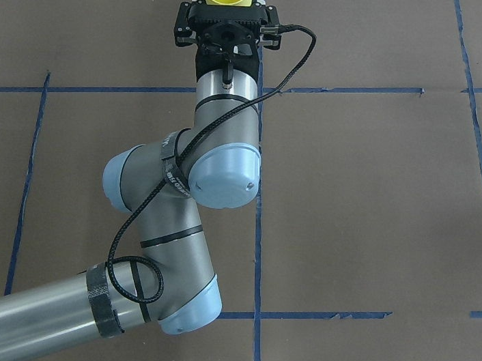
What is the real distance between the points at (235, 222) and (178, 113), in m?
0.23
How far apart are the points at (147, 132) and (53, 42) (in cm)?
27.5
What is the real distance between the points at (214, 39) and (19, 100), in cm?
54.3
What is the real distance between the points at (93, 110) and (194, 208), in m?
0.42
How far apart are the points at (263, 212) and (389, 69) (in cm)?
36.6
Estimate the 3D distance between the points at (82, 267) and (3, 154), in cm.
25.8
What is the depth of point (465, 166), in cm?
84.8
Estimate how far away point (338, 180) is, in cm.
83.5
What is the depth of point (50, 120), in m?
0.87
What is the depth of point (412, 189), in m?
0.83
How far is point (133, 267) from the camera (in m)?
0.54
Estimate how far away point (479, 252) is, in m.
0.79
